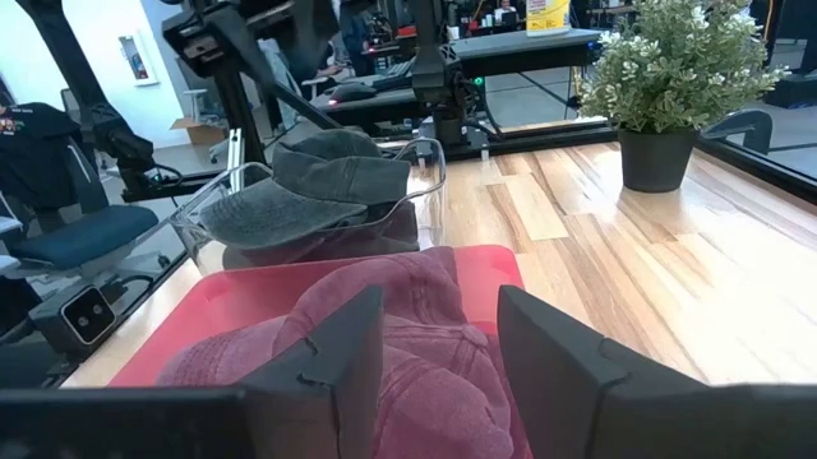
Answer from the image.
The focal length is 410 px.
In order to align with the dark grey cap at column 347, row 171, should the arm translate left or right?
left
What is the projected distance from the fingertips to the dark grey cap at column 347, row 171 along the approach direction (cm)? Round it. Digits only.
26
